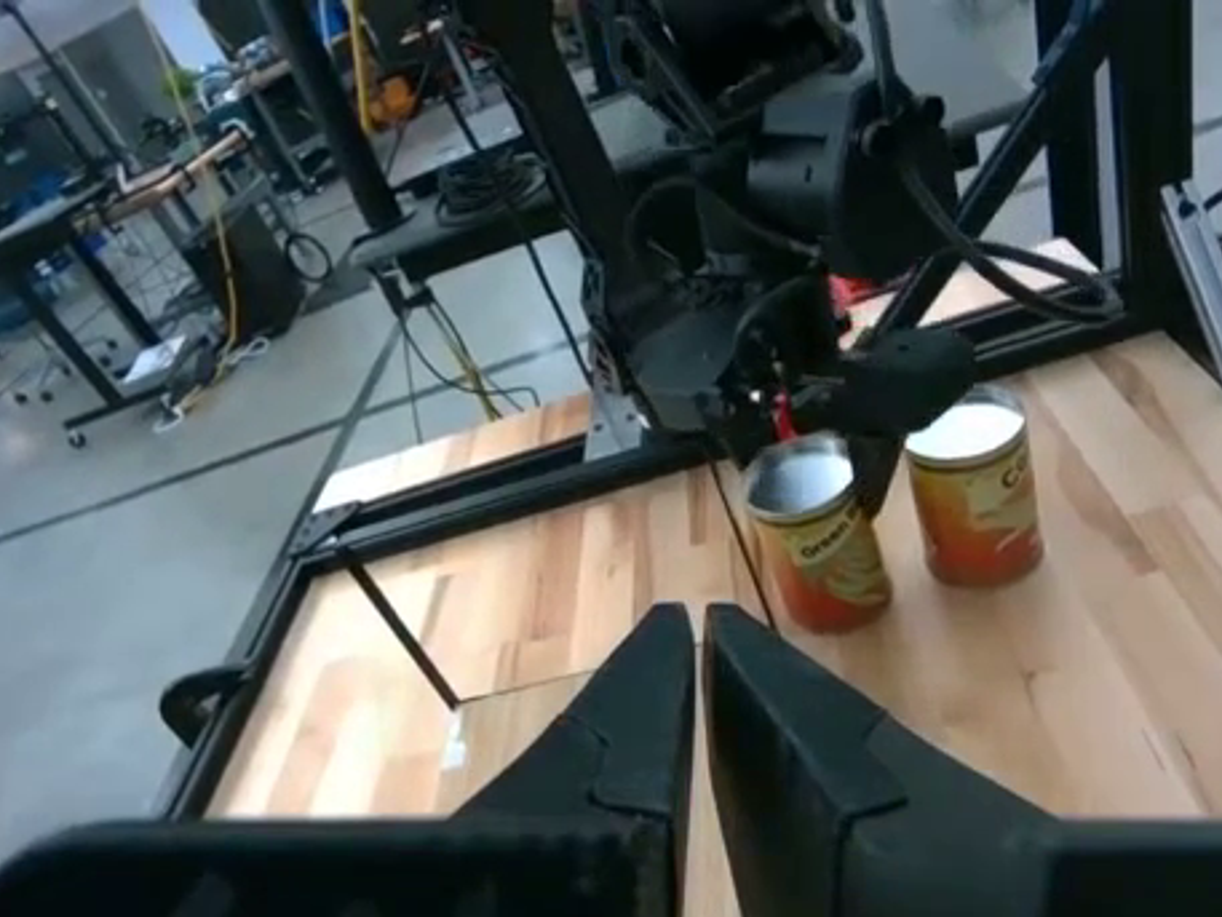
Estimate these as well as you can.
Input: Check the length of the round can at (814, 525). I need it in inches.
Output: ~4.6 in
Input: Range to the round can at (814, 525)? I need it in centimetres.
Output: ~46.7 cm
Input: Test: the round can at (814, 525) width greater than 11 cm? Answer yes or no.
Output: no
